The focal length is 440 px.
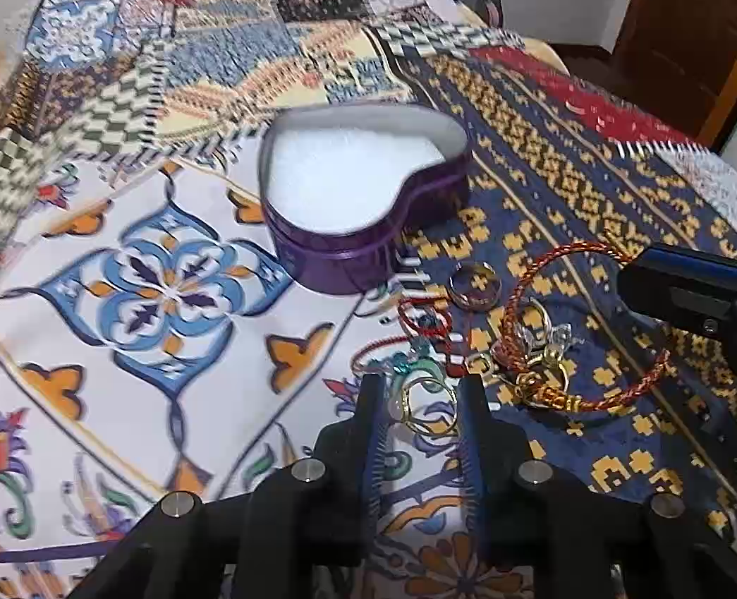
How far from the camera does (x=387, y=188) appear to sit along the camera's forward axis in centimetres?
17.8

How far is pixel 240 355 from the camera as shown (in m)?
0.148

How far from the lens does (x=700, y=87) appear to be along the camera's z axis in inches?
48.27

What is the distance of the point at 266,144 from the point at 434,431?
15.1 cm

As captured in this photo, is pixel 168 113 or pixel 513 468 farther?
pixel 168 113

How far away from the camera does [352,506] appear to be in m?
0.075

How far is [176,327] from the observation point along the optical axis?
155 mm

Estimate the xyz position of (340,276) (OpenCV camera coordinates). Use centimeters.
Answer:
(-1.1, -0.9, 17.2)

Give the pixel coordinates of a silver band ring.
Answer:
(474, 286)

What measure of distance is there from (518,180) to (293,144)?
0.117 m

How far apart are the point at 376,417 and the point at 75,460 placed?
3.65 inches

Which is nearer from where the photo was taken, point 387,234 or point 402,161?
point 387,234

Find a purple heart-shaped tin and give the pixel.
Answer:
(353, 192)

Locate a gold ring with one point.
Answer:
(424, 401)

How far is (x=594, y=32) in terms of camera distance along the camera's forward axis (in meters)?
1.641

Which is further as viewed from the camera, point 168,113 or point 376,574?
point 168,113

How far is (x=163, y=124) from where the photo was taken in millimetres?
243

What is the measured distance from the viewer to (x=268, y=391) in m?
0.138

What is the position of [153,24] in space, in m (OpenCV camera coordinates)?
(-0.301, -0.355, 0.440)

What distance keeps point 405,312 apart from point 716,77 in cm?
187.3
